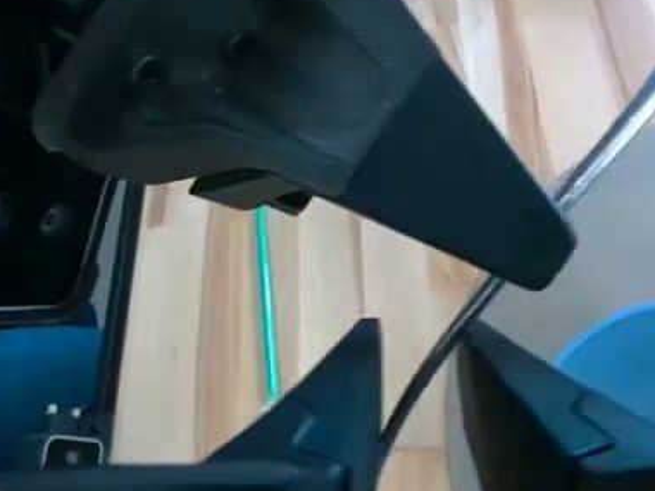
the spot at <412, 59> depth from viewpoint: 8.7 cm
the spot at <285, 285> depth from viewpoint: 39.3 cm
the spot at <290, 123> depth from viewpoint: 9.2 cm
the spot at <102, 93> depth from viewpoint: 8.6 cm
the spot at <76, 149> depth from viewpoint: 8.9 cm
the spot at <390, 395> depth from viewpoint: 33.4 cm
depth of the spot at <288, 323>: 38.0 cm
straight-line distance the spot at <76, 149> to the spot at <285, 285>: 30.7 cm
